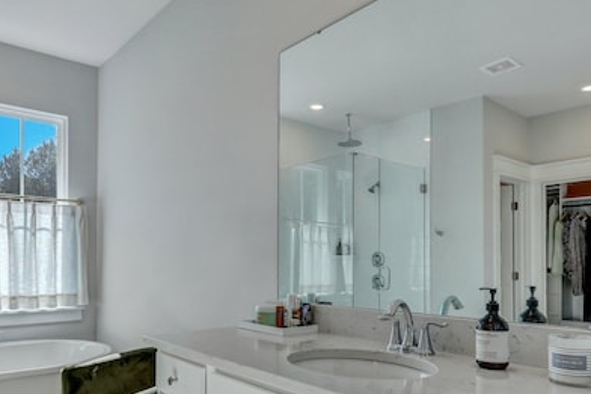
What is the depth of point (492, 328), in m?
1.179
